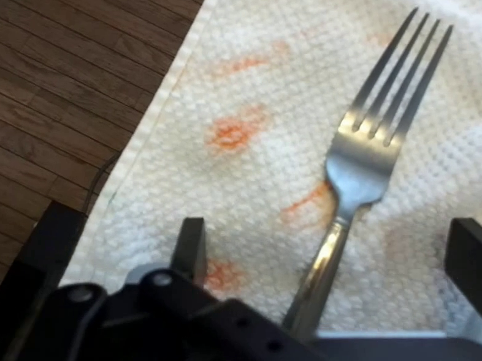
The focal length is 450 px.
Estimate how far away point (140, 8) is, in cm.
121.8
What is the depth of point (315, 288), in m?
0.17
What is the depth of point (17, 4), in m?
1.17
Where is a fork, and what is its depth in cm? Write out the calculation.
Pixel: (367, 141)
Opposite edges: (326, 160), (387, 185)
Span in the image = √((387 - 326)² + (185 - 160)²) = 66 px
Real span ≈ 2.6 cm
Depth = focal length · real span / span in the image = 450 · 2.6 / 66 = 17.7 cm
